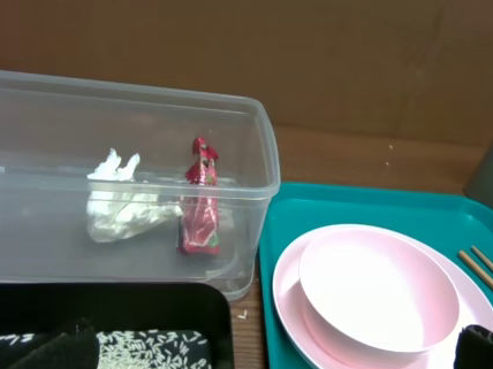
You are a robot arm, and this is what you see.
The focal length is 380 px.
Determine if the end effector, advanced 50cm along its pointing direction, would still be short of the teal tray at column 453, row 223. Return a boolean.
False
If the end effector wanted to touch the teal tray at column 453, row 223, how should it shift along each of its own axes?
Shift 21.0cm to the right, 14.2cm down and 32.5cm forward.
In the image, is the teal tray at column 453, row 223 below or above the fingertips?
The teal tray at column 453, row 223 appears above the fingertips in the image.
